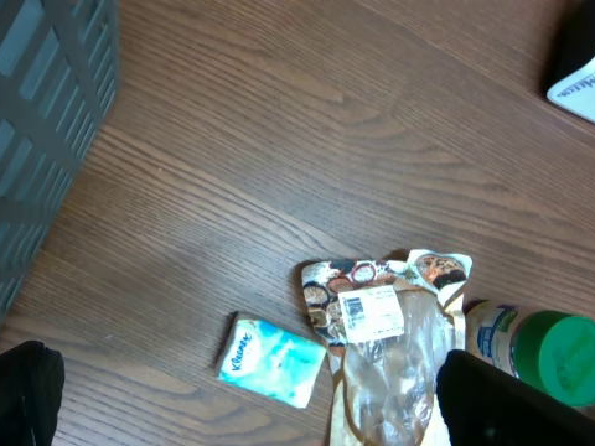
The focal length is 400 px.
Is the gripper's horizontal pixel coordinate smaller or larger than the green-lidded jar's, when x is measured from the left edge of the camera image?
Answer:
Smaller
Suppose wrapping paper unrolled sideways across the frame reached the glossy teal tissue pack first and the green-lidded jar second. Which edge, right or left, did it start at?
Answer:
Left
